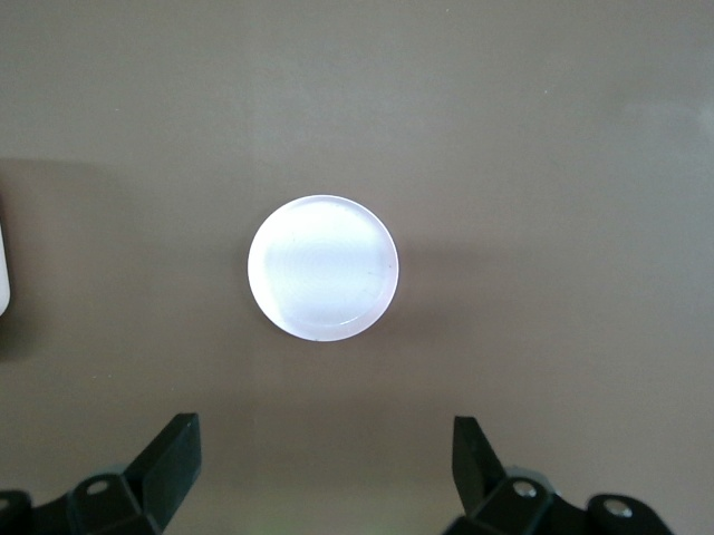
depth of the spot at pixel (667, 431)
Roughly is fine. 0.62 m
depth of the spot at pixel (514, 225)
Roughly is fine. 0.55 m
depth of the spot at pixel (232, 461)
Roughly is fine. 0.61 m
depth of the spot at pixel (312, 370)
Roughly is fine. 0.58 m
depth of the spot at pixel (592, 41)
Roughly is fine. 0.50 m
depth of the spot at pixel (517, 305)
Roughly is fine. 0.57 m
